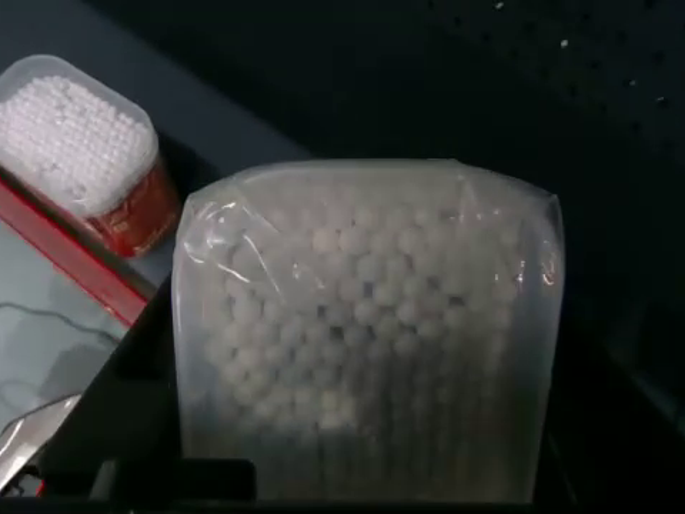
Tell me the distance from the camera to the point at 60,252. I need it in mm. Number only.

293

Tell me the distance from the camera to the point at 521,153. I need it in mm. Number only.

343

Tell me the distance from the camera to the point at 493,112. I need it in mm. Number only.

352

